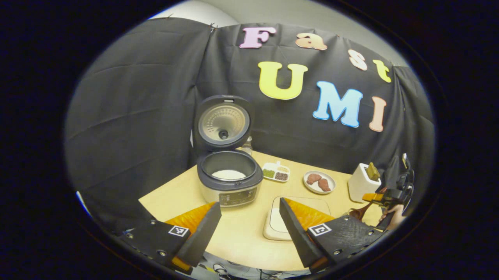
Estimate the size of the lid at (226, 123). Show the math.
Real size ≈ 24.1 cm
Opposite edges: (194, 123), (252, 123)
Apparent size = 252 − 194 = 58 px
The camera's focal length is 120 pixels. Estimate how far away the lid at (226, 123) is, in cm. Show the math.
Depth = focal length × real size ÷ apparent size = 120 × 24.1 ÷ 58 = 49.9 cm
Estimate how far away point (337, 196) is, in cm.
50.1
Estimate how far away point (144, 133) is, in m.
0.65
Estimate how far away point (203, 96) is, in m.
0.95
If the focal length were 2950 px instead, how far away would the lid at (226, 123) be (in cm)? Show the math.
Depth = focal length × real size ÷ apparent size = 2950 × 24.1 ÷ 58 = 1225.8 cm
